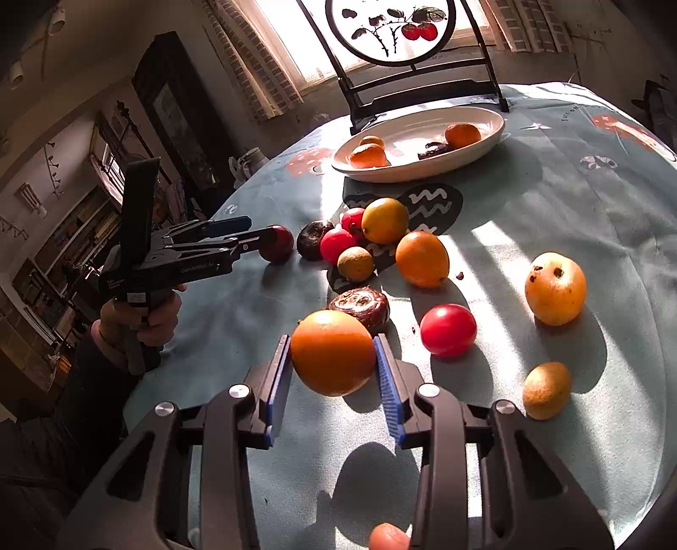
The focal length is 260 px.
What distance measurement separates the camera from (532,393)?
0.261ft

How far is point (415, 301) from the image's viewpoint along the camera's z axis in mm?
167

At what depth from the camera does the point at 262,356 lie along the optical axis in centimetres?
19.0

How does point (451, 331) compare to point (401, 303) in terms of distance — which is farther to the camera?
point (401, 303)

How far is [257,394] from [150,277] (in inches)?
5.77

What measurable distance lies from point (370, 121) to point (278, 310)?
590 mm

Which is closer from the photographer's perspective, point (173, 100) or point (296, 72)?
point (296, 72)

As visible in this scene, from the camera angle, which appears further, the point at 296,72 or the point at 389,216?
the point at 296,72

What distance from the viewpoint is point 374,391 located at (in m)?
0.14

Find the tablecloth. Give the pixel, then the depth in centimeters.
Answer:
[550,203], 15.9 centimeters

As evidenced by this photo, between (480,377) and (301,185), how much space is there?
0.39m

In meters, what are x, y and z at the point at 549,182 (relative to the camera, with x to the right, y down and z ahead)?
(0.206, -0.090, 0.174)

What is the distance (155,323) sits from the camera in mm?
196

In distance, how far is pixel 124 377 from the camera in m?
0.21

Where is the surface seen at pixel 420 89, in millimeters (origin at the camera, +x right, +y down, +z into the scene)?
(192, -421, 454)

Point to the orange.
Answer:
(332, 352)

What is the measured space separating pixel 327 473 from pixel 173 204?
7.341ft

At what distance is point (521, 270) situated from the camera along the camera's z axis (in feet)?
0.46

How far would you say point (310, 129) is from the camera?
1.18 meters

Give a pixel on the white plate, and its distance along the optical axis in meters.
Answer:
(486,146), 0.216 meters
